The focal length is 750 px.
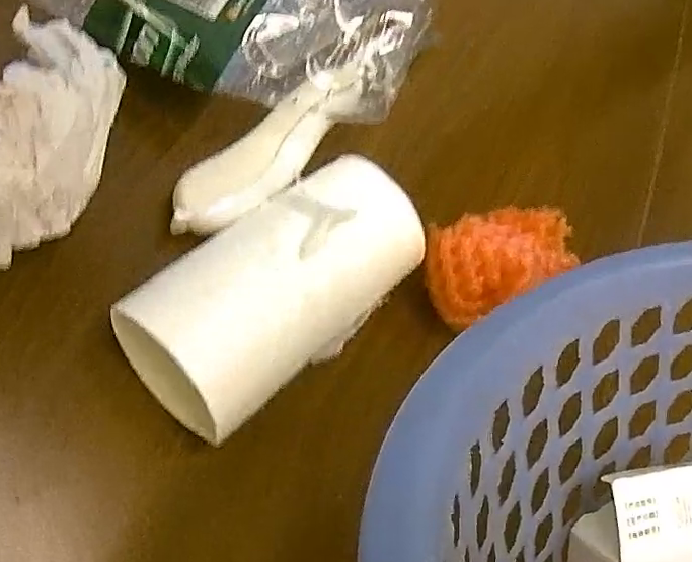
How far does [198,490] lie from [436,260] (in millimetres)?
108

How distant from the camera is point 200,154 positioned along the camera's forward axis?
246 mm

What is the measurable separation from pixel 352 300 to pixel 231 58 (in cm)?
8.4

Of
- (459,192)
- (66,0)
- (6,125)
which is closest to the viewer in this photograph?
(6,125)

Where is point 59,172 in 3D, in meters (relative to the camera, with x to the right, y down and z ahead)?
(-0.073, -0.030, 0.180)

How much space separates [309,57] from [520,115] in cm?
13.9

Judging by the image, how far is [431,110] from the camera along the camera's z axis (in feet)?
1.016

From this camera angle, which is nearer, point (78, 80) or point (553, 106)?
point (78, 80)

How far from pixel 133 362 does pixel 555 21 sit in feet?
1.001

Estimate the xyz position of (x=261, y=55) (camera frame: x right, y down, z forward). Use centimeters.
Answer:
(-2.8, -7.1, 22.8)

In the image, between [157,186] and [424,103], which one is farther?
[424,103]

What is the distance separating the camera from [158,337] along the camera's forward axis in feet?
0.605

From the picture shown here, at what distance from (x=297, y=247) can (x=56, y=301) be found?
72 millimetres

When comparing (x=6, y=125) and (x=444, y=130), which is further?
(x=444, y=130)

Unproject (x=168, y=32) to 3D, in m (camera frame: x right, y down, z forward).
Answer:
(-0.056, -0.077, 0.218)

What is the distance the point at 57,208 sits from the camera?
0.610 ft

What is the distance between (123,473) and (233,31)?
13.6cm

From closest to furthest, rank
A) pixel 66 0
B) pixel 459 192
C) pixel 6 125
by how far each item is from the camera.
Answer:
pixel 6 125 < pixel 66 0 < pixel 459 192

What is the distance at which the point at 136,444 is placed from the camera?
0.660 feet

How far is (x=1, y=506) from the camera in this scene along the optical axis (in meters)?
0.177

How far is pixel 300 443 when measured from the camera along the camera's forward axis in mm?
225

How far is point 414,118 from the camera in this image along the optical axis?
303 mm

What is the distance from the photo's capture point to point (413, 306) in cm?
26.3
